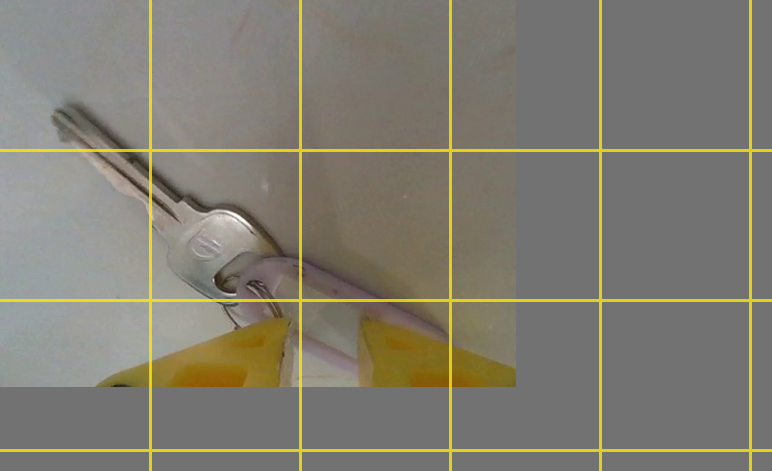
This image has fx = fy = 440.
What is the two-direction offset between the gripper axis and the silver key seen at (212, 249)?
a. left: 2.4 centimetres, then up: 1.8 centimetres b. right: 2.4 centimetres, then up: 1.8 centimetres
a
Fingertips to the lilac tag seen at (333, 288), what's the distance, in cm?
1.4 centimetres.
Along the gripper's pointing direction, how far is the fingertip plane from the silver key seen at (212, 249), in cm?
0.7 centimetres.
